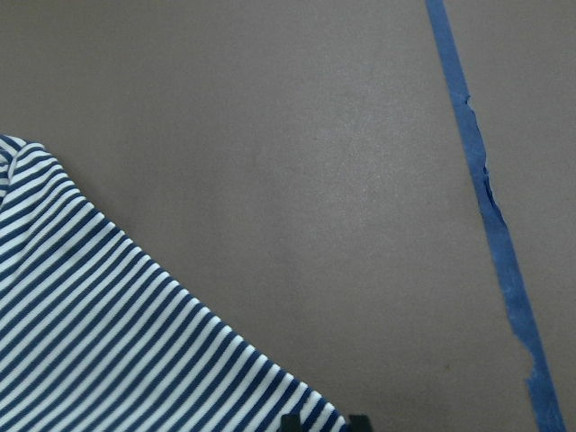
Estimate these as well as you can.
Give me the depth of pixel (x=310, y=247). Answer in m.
0.188
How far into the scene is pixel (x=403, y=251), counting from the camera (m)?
0.185
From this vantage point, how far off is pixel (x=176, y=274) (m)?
0.186
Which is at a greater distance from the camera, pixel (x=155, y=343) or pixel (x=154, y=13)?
pixel (x=154, y=13)
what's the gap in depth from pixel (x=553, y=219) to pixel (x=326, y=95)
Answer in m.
0.033
